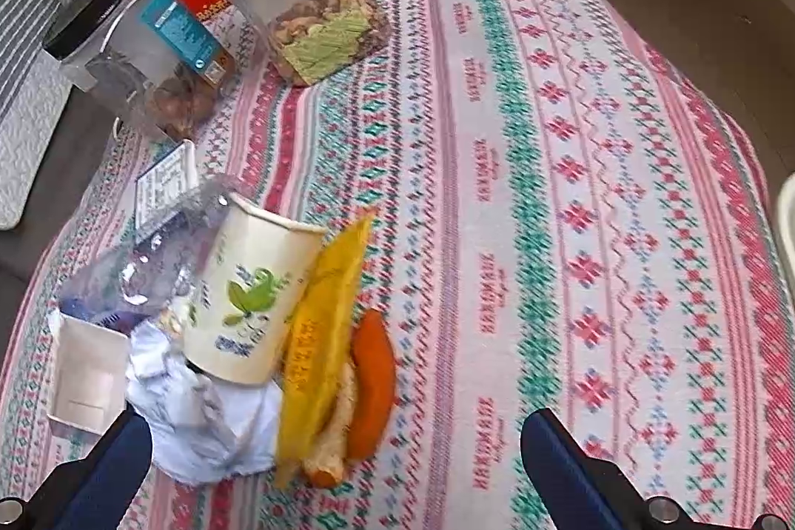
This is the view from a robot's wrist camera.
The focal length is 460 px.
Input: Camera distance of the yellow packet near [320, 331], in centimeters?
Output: Roughly 19.9 centimeters
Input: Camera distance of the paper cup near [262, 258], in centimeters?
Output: Roughly 18.8 centimeters
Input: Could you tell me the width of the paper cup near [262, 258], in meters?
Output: Roughly 0.045 meters
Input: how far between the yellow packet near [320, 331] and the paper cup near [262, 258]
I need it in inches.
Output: Roughly 1.6 inches
